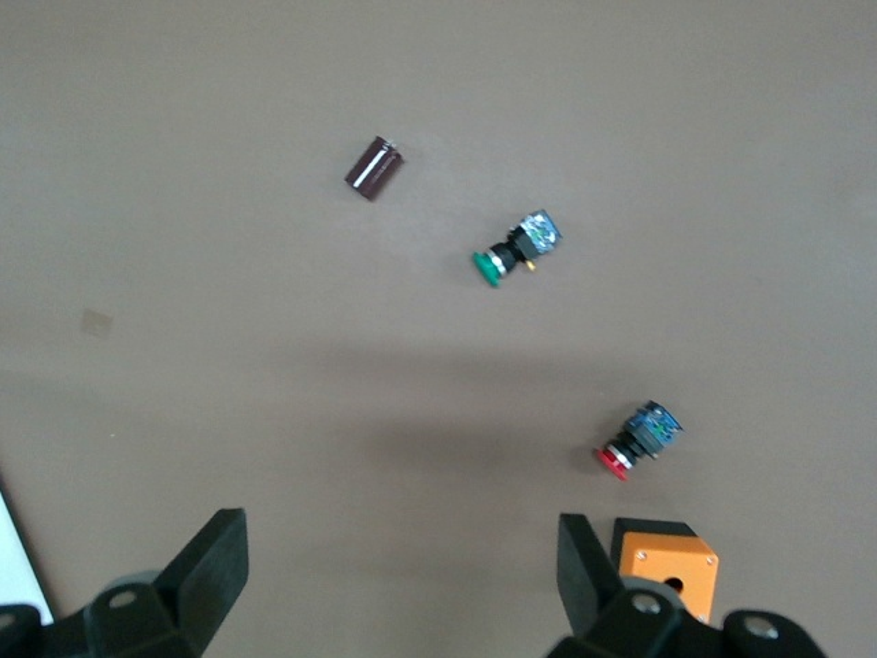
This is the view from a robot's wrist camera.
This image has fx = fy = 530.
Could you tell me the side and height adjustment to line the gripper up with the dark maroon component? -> 43 mm to the left; 173 mm up
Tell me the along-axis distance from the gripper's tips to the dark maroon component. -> Approx. 338 mm
